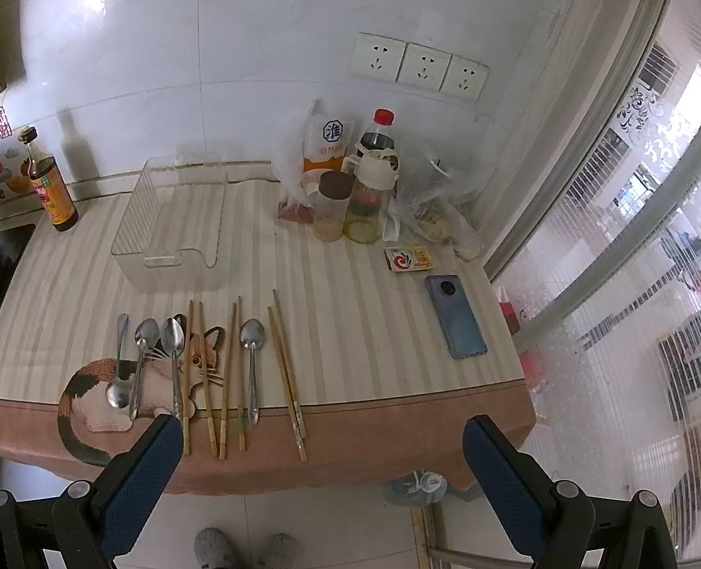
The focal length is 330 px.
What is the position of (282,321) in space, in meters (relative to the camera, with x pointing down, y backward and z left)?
(0.055, -0.489, 0.101)

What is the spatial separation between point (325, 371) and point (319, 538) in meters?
0.860

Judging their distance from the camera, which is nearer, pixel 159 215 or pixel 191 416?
pixel 191 416

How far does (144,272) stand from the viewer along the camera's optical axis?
421 millimetres

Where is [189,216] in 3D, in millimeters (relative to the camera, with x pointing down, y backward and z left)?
(-136, -574, 300)

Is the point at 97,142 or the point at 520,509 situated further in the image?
the point at 97,142

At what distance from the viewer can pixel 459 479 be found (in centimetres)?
49.3

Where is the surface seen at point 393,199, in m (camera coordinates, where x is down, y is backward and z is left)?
(-0.156, -0.596, -0.080)

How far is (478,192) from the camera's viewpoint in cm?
65.1

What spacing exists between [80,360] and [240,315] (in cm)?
27.0

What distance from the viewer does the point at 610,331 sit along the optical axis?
0.463 meters

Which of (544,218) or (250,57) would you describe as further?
(544,218)

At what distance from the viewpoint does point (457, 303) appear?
1.865 feet

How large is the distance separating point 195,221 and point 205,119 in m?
0.197

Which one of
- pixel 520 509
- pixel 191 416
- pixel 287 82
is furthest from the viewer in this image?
pixel 287 82

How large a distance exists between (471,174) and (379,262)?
253 mm

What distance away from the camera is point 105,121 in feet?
1.484

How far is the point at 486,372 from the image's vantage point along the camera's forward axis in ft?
1.681

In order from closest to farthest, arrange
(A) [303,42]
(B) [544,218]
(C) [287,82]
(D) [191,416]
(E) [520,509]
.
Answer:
(E) [520,509] < (D) [191,416] < (A) [303,42] < (C) [287,82] < (B) [544,218]

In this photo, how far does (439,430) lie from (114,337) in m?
0.506

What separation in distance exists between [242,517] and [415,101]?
126.9 cm

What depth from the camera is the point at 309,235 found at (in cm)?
60.2

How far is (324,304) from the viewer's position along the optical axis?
52.3cm
